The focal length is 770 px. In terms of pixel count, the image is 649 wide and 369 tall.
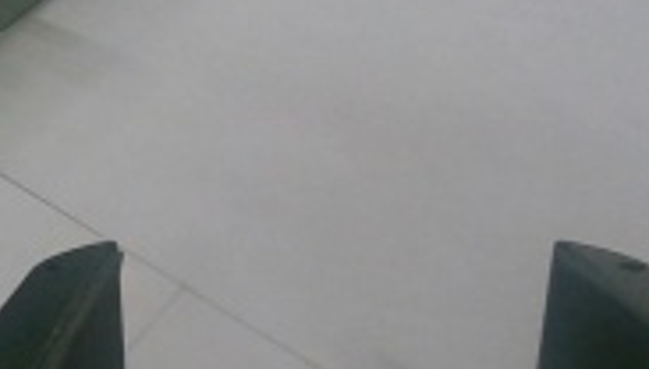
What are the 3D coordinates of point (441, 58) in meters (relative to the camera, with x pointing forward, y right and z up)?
(0.179, 0.026, 0.028)

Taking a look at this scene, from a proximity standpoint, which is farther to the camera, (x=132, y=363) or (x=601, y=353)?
(x=132, y=363)

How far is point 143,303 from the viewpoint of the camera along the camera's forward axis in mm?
143

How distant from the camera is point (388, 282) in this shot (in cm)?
14.3

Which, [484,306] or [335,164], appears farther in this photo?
[335,164]

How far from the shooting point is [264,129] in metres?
0.169

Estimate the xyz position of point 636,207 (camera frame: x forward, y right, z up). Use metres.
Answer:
(0.151, 0.059, -0.005)

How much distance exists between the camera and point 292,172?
16.1cm

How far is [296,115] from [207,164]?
0.023m

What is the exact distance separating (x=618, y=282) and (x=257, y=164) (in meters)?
0.092

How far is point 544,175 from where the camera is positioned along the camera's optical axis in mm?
157

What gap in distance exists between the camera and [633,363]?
0.079 metres

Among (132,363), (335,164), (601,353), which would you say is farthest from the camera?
(335,164)

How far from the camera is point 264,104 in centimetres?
17.4

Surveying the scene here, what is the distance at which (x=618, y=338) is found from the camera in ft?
0.267

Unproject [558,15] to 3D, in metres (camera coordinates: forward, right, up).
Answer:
(0.185, 0.053, 0.038)

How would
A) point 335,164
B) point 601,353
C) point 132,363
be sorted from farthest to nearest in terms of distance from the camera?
1. point 335,164
2. point 132,363
3. point 601,353

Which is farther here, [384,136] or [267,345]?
[384,136]

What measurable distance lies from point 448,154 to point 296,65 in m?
0.043

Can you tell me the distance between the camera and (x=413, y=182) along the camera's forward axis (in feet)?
0.517

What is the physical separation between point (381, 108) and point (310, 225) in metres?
0.034

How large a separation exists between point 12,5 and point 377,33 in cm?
9.0
